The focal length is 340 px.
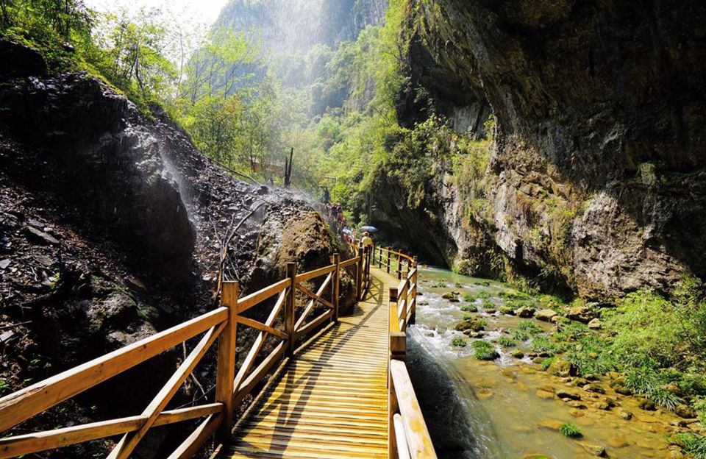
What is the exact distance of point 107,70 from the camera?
10.6 m

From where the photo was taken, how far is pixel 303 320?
5543 mm

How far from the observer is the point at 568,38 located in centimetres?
1118

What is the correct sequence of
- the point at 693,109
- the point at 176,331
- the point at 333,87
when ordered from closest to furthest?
the point at 176,331 → the point at 693,109 → the point at 333,87

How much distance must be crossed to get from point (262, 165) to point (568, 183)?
2193 cm

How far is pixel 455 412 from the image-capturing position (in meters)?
6.57

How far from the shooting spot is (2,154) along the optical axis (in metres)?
5.15

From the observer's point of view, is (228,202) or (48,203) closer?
(48,203)

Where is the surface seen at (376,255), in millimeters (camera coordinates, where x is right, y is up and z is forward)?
(1947, -2127, 27406)

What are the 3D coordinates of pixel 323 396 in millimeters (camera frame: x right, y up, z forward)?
(-352, -2028, 4078)

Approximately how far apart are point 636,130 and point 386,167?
18718 millimetres

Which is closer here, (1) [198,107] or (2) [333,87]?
(1) [198,107]

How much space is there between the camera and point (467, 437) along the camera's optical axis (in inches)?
231

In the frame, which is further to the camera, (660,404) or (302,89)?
(302,89)

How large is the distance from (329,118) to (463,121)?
4951cm

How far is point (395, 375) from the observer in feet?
7.06

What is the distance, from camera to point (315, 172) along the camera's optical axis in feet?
111

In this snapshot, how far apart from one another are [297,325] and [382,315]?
3.39 metres

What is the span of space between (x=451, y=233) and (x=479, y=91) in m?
8.67

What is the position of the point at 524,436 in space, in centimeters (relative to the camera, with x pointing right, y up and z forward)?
(293, -353, 574)

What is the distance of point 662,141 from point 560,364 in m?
6.93

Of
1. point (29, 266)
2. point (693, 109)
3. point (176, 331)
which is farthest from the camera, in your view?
point (693, 109)

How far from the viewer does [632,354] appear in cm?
788
